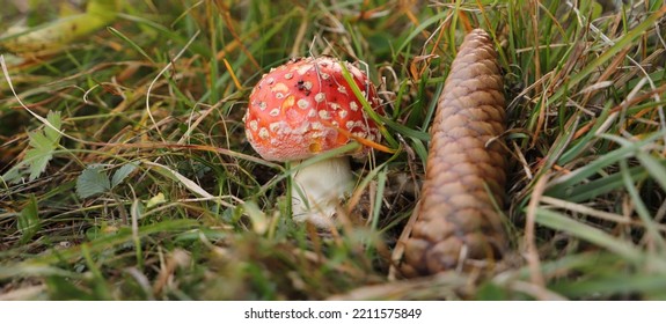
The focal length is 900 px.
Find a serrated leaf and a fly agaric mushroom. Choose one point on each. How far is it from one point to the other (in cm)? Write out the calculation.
Serrated leaf: at (43, 146), depth ≈ 39.6 cm
Fly agaric mushroom: at (312, 129), depth ≈ 37.4 cm
Difference in the image plane ≈ 11.8 cm
Depth difference = 39.6 − 37.4 = 2.2 cm
Distance = √(difference in the image plane² + depth difference²) = √(11.8² + 2.2²) = 12.0 cm
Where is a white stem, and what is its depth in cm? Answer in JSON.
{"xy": [321, 190], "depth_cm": 40.6}
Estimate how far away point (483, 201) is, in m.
0.33
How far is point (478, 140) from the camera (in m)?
0.34
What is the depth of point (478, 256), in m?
0.32
